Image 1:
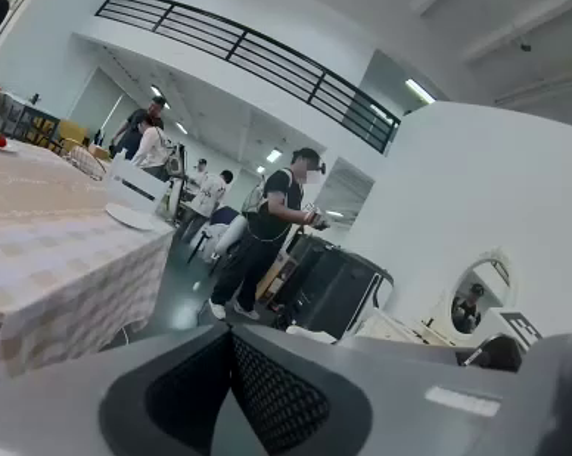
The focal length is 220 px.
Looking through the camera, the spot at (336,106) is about 3.5 metres away.
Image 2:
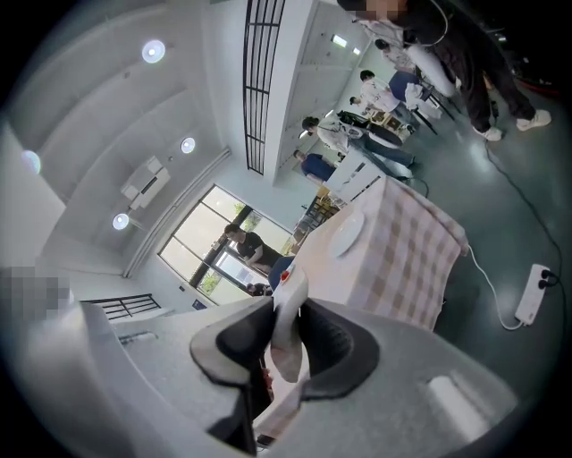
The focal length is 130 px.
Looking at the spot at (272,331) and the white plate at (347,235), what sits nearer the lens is the spot at (272,331).
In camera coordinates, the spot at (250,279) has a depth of 4.0 metres.
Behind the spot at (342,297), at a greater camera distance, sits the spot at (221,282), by 3.6 metres.
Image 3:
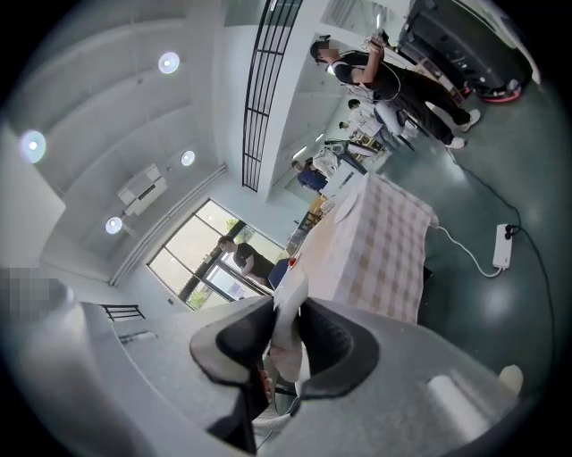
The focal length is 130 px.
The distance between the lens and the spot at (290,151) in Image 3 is 4.3 metres.
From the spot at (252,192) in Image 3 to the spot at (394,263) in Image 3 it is 5.3 metres.
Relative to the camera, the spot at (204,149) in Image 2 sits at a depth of 3.8 metres.
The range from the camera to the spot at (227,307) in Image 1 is 1.9 metres.
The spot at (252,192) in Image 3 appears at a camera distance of 5.1 metres.
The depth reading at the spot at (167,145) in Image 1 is 1.8 metres.
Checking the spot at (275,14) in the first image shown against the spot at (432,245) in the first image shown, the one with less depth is the spot at (432,245) in the first image shown.
